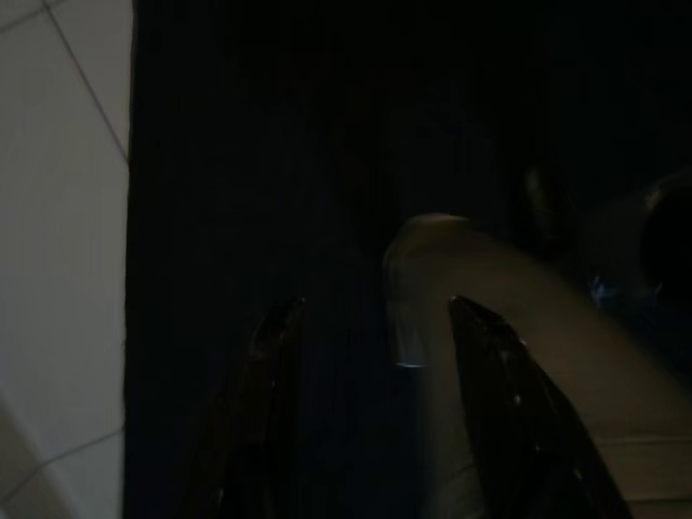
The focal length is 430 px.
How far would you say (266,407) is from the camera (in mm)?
71

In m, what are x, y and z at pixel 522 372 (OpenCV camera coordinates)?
(0.032, 0.020, 0.077)

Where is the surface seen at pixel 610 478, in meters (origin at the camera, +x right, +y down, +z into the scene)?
(0.038, 0.032, 0.062)

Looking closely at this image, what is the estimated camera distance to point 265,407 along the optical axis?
2.78 inches

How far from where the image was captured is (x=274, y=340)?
8.4 cm

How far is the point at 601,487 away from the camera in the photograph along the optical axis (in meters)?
0.061

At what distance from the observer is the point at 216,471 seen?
0.203 feet

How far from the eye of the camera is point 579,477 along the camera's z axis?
0.062 metres

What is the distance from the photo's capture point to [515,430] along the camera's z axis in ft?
0.235

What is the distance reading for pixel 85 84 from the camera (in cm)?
61.8

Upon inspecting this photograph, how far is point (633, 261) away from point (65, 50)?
0.738 m

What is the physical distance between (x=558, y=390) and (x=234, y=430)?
5.5 cm

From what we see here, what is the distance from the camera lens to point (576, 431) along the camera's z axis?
6.8 centimetres

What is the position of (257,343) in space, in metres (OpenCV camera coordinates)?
(-0.017, 0.016, 0.083)
